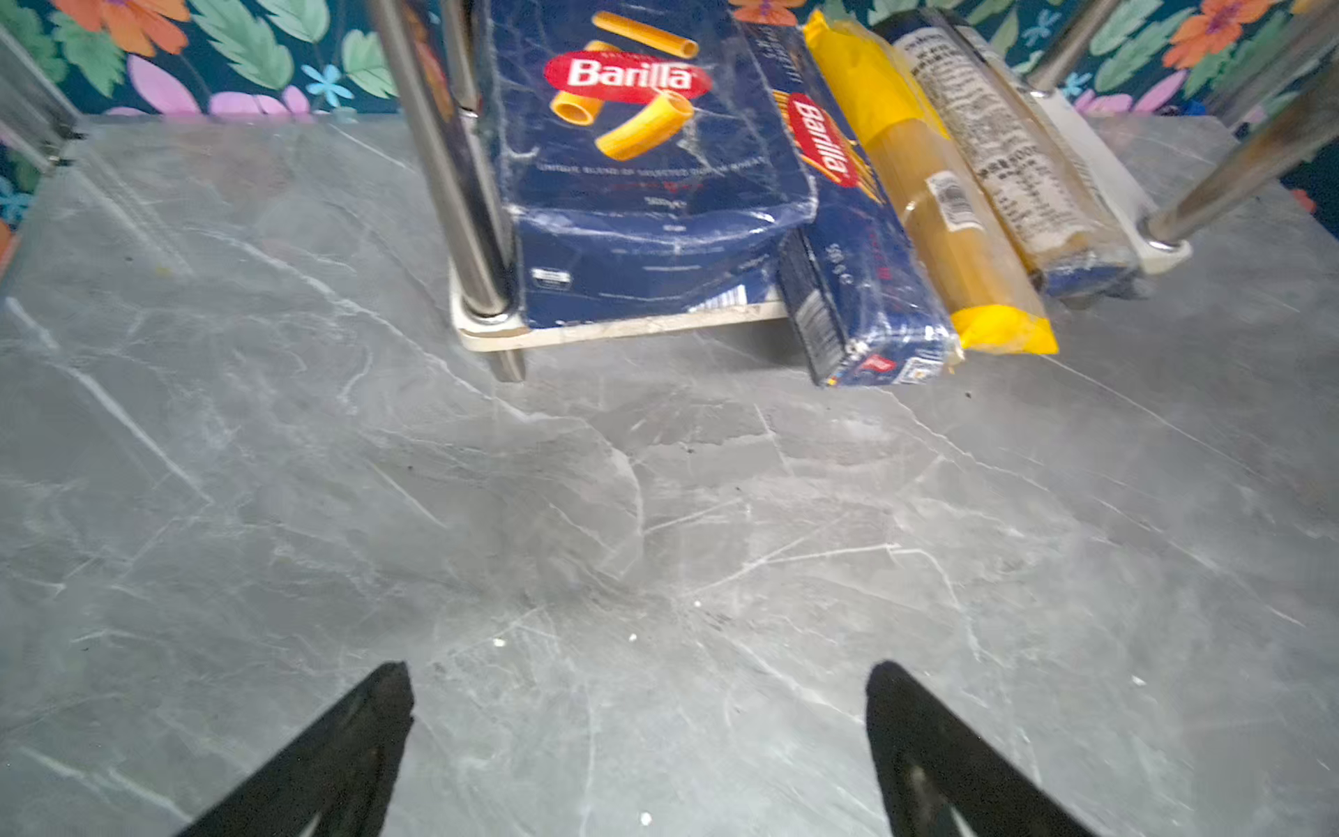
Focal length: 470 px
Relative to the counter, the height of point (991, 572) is 0.0 centimeters.
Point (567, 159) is 12.9 centimeters above the counter.
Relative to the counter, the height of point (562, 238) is 12.9 centimeters.
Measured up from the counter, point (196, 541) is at 0.0 centimeters.
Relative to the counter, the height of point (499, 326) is 6.5 centimeters.
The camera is 27.3 centimeters above the counter.
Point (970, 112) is 9.4 centimeters above the counter.
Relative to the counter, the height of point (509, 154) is 13.4 centimeters.
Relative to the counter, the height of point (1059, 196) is 10.0 centimeters.
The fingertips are 16.6 centimeters off the counter.
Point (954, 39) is 9.7 centimeters above the counter.
